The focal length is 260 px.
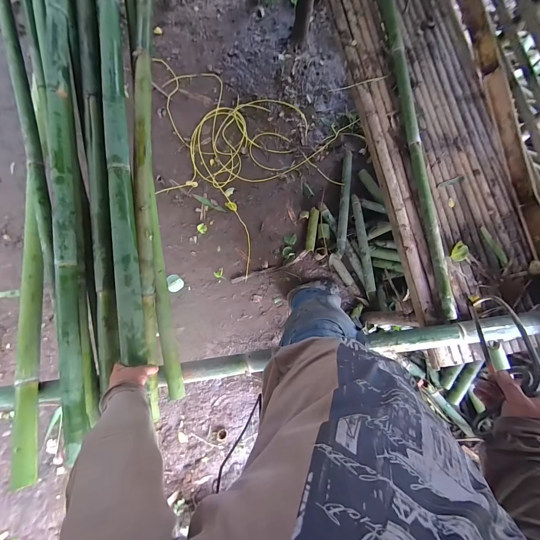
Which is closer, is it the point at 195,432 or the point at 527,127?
the point at 527,127

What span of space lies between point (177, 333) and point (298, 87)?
147.3 cm

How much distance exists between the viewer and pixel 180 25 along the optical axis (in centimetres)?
148.3

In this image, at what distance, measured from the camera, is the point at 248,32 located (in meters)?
1.50

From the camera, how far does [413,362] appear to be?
124.7 cm

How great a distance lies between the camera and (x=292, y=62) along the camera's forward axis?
1.47 meters

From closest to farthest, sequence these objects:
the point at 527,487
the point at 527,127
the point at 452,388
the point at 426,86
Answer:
1. the point at 527,487
2. the point at 527,127
3. the point at 426,86
4. the point at 452,388

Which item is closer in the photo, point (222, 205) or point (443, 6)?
point (443, 6)

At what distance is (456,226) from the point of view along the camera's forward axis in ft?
2.80

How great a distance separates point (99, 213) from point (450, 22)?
135.7cm

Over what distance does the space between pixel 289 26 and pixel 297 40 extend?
128 millimetres

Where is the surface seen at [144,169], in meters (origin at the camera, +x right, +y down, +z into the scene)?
(-0.376, -0.301, 0.783)

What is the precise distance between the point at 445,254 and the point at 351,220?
0.60 metres

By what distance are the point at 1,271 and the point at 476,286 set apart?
1.93 meters

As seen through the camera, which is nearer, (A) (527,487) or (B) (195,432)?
(A) (527,487)

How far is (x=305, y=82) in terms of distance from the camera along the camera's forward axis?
1.47 metres

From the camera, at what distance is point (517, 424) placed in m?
0.40

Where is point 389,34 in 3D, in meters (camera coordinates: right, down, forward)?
(0.421, -0.827, 0.920)

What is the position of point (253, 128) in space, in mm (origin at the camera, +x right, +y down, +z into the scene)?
(-92, -778, 1445)

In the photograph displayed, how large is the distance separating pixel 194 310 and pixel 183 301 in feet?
0.23

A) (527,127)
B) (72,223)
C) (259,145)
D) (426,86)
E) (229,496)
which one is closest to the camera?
(229,496)

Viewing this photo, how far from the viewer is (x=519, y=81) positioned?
0.82m

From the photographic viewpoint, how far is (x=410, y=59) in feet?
3.03
